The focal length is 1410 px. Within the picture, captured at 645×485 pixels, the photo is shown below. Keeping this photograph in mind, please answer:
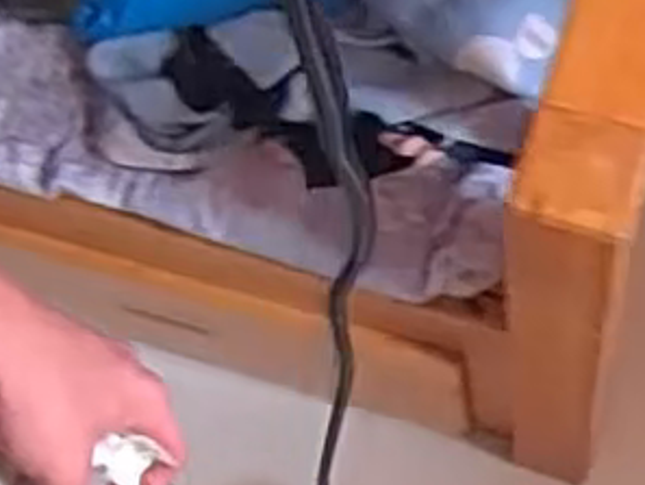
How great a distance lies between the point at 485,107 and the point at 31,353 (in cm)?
53.1

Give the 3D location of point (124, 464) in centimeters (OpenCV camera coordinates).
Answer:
(-8.8, 10.0, 65.3)

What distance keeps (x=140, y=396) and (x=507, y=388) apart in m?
0.70

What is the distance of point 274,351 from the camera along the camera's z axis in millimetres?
1350

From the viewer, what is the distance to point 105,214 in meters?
1.15

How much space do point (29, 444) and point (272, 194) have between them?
49.8 cm

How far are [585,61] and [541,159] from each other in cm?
10.2

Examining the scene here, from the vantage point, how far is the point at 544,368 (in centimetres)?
126.2

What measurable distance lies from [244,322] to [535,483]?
0.57m

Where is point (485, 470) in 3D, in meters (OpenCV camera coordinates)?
(0.197, 0.275, 1.705)

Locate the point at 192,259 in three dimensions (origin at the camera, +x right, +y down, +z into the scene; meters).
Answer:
(-0.108, 0.014, 1.191)

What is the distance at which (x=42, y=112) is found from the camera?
45.72 inches

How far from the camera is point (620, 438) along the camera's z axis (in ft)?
5.62

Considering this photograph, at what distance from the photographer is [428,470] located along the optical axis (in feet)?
5.54

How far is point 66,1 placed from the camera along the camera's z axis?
3.832ft

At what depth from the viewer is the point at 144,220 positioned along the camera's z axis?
3.742ft

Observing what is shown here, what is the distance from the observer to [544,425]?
4.377 ft
